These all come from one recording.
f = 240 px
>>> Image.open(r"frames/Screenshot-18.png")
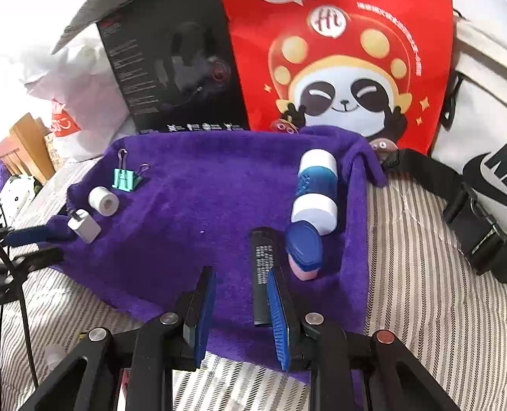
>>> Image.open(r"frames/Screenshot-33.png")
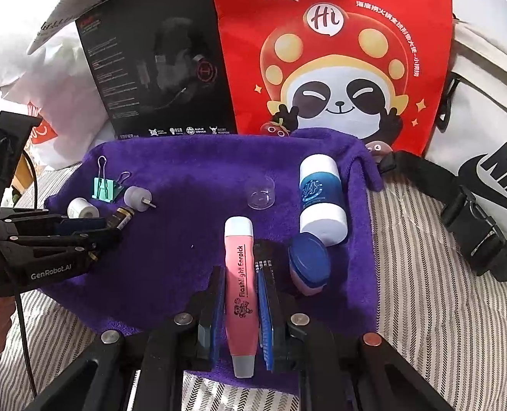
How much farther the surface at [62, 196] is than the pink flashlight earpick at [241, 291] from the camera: 4.3 in.
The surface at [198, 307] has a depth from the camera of 3.4 in.
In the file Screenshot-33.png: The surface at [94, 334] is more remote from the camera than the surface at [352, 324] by 1.0 in.
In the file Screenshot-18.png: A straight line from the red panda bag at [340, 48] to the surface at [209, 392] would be 11.9 in long.
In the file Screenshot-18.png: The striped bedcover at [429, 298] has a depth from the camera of 5.5 in.
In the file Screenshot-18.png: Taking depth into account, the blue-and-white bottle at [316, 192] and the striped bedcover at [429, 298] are 5.1 in apart.
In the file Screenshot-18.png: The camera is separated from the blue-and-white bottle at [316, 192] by 7.0 in.
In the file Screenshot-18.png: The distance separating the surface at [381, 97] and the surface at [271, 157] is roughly 5.4 in.
